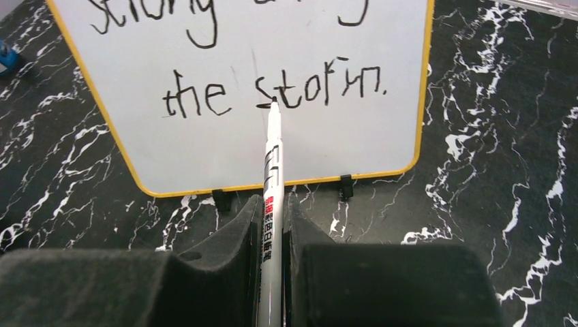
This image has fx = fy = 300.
What's the range from the camera to point (437, 174)? Use centimeters. Round it. Don't use digits. thirty-eight centimetres
So how far away from us is point (127, 120) in this picture? Use centimeters. Round it. Don't use digits. thirty-three centimetres
Of point (401, 144) and point (502, 135), which sits deeper in the scene? point (502, 135)
